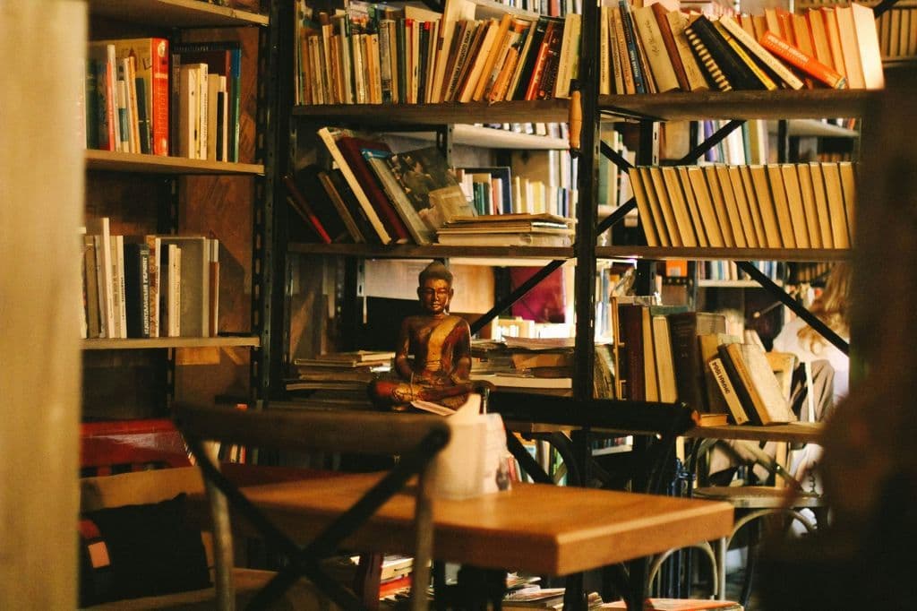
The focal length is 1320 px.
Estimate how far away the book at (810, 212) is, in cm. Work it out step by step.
Edges: (805, 164), (819, 248)
True size ≈ 20.5 cm
Size in pixels = √((819 - 805)² + (248 - 164)²) = 85 px
Distance from the camera = focal length × true size / size in pixels = 1320 × 20.5 / 85 = 318.4 cm
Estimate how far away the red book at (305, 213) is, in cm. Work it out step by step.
Edges: (283, 177), (326, 243)
True size ≈ 21.8 cm
Size in pixels = √((326 - 283)² + (243 - 177)²) = 79 px
Distance from the camera = focal length × true size / size in pixels = 1320 × 21.8 / 79 = 364.3 cm
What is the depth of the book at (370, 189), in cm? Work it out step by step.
Edges: (349, 136), (410, 241)
True size ≈ 32.6 cm
Size in pixels = √((410 - 349)² + (241 - 136)²) = 121 px
Distance from the camera = focal length × true size / size in pixels = 1320 × 32.6 / 121 = 355.6 cm
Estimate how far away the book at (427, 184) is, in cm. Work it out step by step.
Edges: (411, 150), (451, 221)
True size ≈ 22.1 cm
Size in pixels = √((451 - 411)² + (221 - 150)²) = 81 px
Distance from the camera = focal length × true size / size in pixels = 1320 × 22.1 / 81 = 360.1 cm
